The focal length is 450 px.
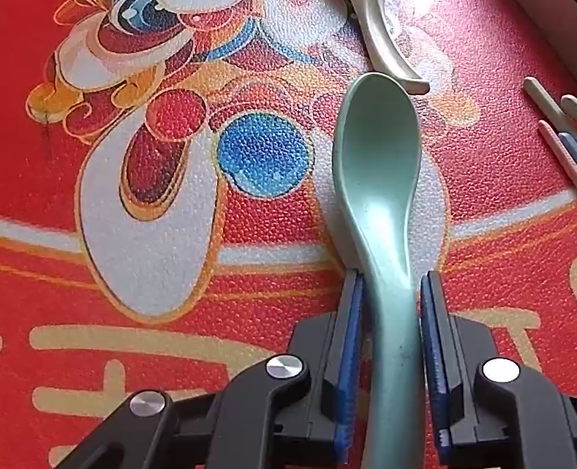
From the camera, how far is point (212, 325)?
0.410 ft

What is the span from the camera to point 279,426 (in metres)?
0.08

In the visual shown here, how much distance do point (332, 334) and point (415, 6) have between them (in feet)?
0.69

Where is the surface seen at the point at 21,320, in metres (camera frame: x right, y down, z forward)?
(-0.081, 0.028, 0.117)

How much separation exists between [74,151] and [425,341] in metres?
0.13

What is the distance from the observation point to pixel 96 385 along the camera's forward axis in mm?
112

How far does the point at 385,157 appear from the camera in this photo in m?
0.14

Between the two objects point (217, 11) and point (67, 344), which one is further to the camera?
point (217, 11)

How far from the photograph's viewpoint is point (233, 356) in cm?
12.1

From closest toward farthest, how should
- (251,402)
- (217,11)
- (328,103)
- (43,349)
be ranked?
(251,402) < (43,349) < (328,103) < (217,11)

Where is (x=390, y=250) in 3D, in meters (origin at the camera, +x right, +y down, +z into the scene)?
(0.028, 0.005, 0.123)

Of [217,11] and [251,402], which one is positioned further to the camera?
[217,11]

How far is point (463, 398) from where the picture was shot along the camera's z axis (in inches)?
2.96

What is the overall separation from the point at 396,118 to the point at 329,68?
5.4 cm

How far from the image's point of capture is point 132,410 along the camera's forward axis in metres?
0.08

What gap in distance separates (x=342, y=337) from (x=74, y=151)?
0.12m

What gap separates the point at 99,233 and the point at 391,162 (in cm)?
9.8

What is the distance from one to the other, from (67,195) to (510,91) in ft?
0.67

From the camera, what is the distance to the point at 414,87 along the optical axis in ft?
0.58

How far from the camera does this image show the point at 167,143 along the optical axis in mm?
155

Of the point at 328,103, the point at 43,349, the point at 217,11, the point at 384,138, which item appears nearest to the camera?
the point at 43,349

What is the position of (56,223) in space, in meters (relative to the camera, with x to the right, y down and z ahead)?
(-0.077, -0.001, 0.134)

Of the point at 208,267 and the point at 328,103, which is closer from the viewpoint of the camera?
the point at 208,267
